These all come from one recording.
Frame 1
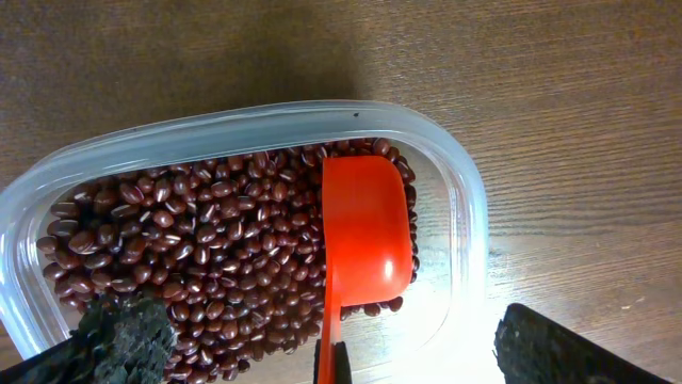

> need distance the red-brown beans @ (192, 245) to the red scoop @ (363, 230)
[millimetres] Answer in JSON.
{"value_mm": 64}
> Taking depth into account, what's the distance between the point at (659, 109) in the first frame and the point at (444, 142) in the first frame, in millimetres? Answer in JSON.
{"value_mm": 177}
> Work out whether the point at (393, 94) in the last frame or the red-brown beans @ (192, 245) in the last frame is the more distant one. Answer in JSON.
{"value": "point at (393, 94) in the last frame"}
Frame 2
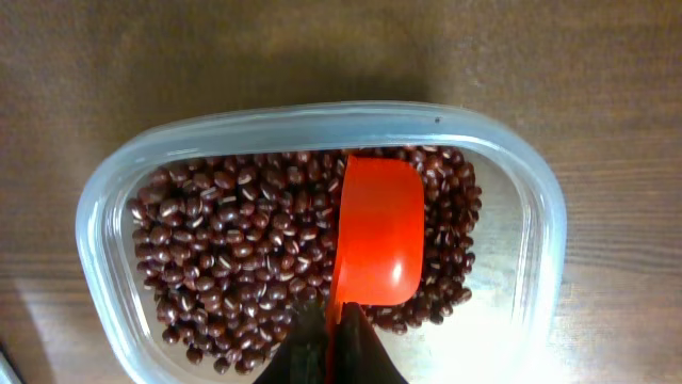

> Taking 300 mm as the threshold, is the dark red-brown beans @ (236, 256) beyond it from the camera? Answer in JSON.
{"value": false}
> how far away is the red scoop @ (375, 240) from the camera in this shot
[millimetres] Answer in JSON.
{"value_mm": 108}
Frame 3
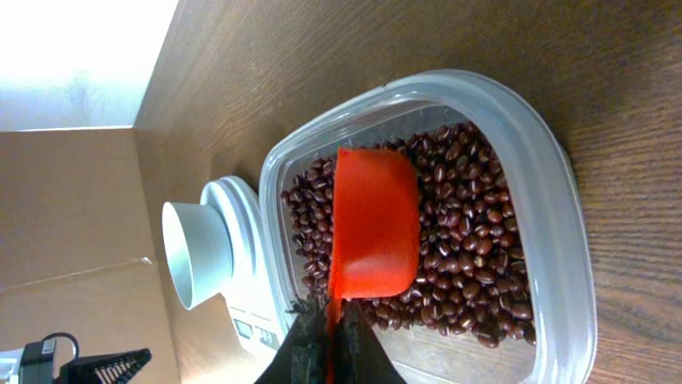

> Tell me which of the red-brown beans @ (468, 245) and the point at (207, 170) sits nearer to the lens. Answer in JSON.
{"value": "red-brown beans @ (468, 245)"}
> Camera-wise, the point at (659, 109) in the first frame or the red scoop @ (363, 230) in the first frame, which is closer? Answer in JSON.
{"value": "red scoop @ (363, 230) in the first frame"}
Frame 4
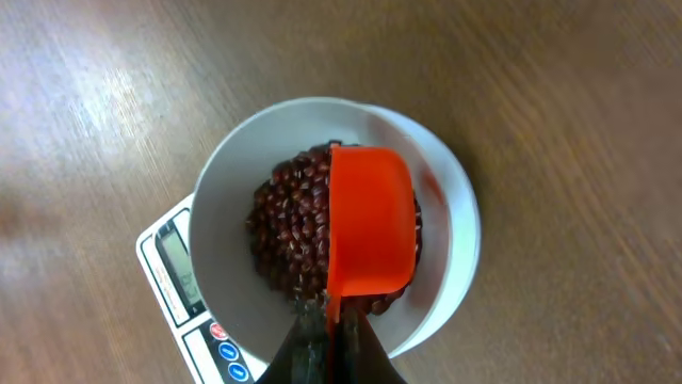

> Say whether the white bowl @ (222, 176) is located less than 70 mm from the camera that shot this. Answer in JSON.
{"value": false}
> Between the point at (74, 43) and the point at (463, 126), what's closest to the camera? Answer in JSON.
{"value": "point at (463, 126)"}
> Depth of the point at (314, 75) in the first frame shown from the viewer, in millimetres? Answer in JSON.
{"value_mm": 169}
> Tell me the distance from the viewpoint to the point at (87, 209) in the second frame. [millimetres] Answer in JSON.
{"value_mm": 110}
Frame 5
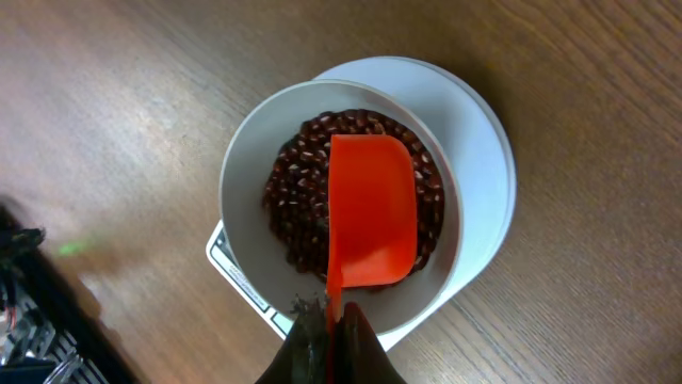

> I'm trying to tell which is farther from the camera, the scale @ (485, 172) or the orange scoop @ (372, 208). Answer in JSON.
{"value": "scale"}
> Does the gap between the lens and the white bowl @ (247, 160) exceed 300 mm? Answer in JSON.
{"value": false}
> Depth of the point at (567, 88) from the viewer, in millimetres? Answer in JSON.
{"value_mm": 185}
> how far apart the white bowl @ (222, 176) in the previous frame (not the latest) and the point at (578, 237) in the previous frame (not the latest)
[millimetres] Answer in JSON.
{"value_mm": 203}
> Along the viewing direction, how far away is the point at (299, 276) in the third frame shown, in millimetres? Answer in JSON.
{"value_mm": 205}
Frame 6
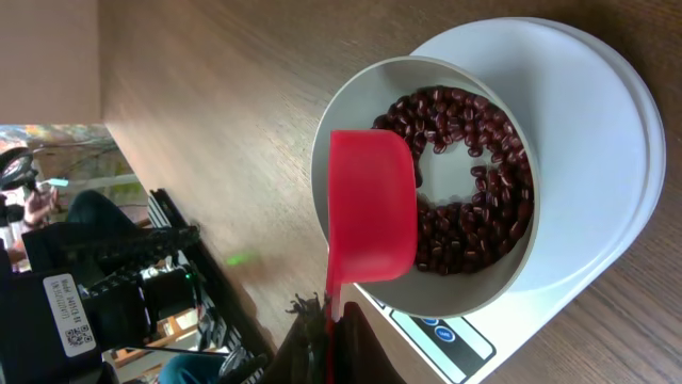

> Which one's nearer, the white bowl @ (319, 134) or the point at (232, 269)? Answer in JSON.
{"value": "white bowl @ (319, 134)"}
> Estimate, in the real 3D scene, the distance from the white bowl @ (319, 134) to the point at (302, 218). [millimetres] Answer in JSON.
{"value_mm": 175}
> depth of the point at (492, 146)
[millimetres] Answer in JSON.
{"value_mm": 165}
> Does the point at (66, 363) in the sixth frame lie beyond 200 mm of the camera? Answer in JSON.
{"value": false}
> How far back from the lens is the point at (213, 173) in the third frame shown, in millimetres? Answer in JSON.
{"value_mm": 505}
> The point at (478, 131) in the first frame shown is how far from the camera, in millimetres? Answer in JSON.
{"value_mm": 188}
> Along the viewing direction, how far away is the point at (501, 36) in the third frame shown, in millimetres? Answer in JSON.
{"value_mm": 155}
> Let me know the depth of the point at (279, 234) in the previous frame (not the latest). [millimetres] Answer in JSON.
{"value_mm": 207}
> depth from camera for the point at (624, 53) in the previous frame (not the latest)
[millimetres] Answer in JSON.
{"value_mm": 173}
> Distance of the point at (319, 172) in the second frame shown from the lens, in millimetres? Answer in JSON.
{"value_mm": 125}
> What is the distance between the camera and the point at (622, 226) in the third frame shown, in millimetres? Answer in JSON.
{"value_mm": 130}
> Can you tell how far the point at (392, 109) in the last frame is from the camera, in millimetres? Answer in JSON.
{"value_mm": 194}
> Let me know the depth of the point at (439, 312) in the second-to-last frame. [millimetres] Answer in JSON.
{"value_mm": 235}
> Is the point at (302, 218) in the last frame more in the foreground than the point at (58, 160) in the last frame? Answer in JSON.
{"value": true}
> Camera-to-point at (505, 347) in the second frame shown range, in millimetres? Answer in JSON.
{"value_mm": 213}
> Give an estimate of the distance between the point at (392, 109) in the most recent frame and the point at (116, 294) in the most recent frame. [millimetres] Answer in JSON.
{"value_mm": 392}
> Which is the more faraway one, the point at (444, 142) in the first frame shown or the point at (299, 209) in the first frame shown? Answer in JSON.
{"value": "point at (299, 209) in the first frame shown"}
